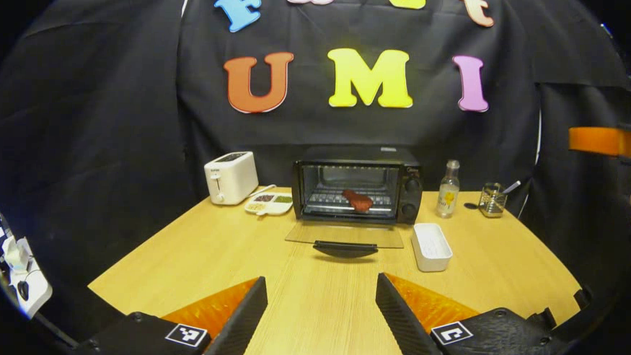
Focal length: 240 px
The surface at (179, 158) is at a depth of 36 in.
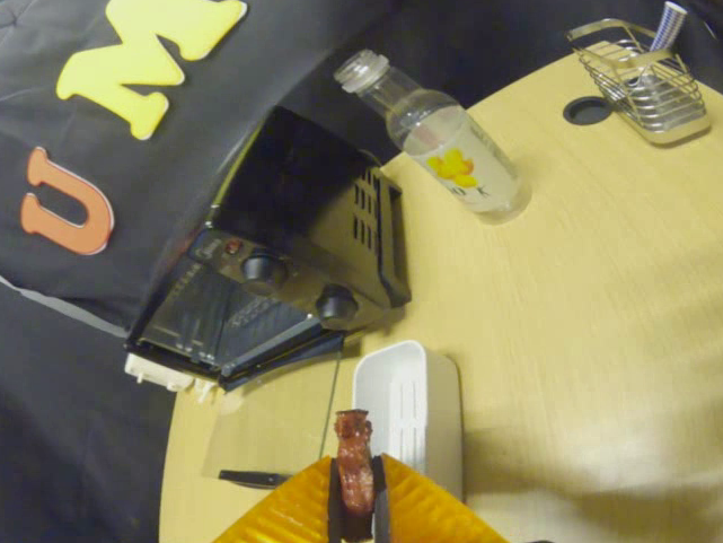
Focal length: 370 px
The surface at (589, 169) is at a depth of 11 in.
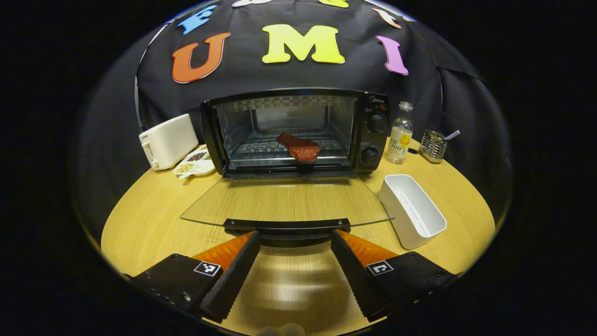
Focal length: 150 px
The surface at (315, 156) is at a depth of 10 in.
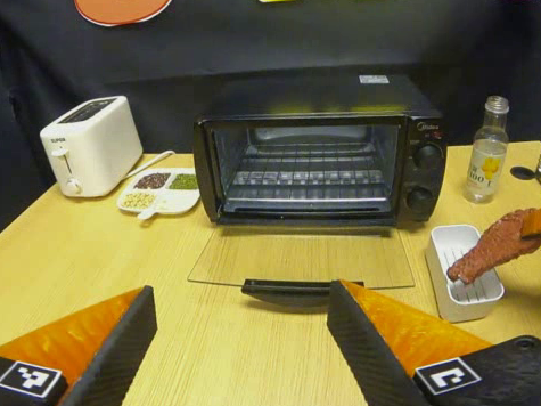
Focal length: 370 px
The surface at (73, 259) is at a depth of 20 in.
